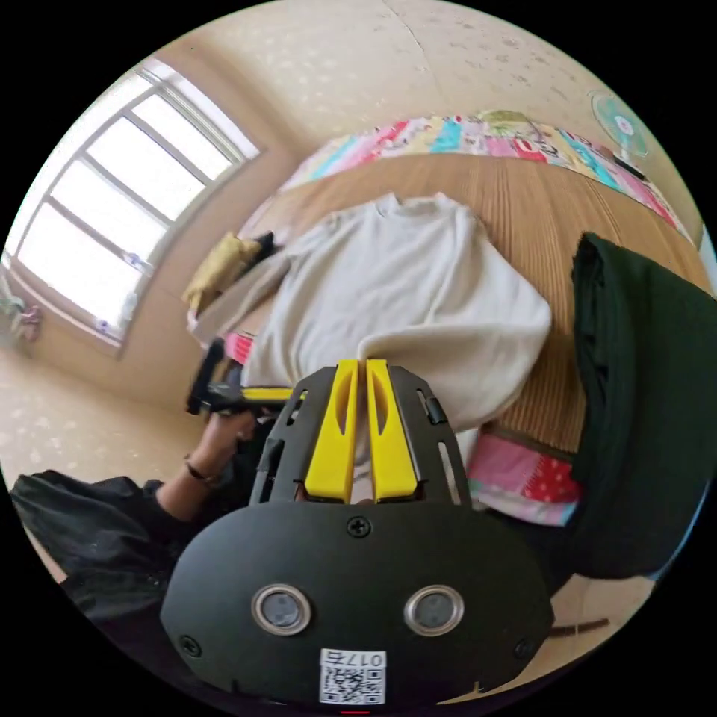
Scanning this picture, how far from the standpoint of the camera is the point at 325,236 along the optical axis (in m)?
0.507

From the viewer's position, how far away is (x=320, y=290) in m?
0.454

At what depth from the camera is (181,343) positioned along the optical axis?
4.161ft

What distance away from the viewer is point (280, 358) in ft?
1.387

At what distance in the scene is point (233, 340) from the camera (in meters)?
0.584

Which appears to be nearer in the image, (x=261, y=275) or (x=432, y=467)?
(x=432, y=467)

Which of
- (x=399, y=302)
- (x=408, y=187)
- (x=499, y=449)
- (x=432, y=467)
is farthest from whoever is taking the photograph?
(x=408, y=187)

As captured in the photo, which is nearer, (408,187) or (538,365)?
(538,365)

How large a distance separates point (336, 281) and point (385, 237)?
0.160 meters

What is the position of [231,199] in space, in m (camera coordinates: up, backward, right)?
(1.336, -1.182, -1.008)

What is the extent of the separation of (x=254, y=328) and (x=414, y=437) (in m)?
0.573

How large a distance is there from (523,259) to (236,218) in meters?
1.889

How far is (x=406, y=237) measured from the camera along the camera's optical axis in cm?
40.7

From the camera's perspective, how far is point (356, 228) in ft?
1.591

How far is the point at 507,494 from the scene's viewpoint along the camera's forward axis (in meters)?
0.214

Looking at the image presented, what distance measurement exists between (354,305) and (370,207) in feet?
1.135

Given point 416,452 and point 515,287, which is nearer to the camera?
point 416,452

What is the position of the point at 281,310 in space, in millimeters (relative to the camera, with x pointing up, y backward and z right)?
(130, -467, -177)

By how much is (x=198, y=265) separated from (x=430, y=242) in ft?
5.429

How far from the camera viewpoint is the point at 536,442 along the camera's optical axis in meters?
0.200

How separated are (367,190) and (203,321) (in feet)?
2.413

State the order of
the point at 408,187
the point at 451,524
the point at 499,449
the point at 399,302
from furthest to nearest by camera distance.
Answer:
1. the point at 408,187
2. the point at 399,302
3. the point at 499,449
4. the point at 451,524

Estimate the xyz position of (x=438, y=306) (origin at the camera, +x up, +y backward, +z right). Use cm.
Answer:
(9.8, -32.7, 13.7)
